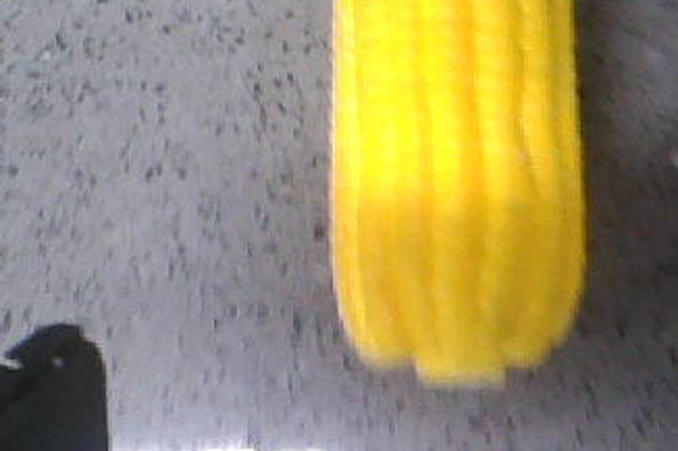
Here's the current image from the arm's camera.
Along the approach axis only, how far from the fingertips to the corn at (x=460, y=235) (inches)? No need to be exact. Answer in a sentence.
Measured along the approach axis, the fingertips are short of the corn at (x=460, y=235) by 3 in.
